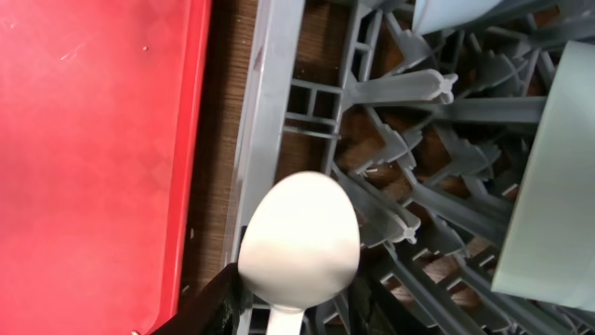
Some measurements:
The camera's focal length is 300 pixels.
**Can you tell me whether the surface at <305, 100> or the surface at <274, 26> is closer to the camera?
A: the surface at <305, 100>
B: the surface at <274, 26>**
B: the surface at <274, 26>

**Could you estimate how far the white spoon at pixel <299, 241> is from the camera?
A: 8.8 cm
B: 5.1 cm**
A: 8.8 cm

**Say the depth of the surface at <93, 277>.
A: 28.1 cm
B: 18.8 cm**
B: 18.8 cm

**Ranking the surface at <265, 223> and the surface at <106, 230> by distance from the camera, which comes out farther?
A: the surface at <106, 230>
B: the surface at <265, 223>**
A: the surface at <106, 230>

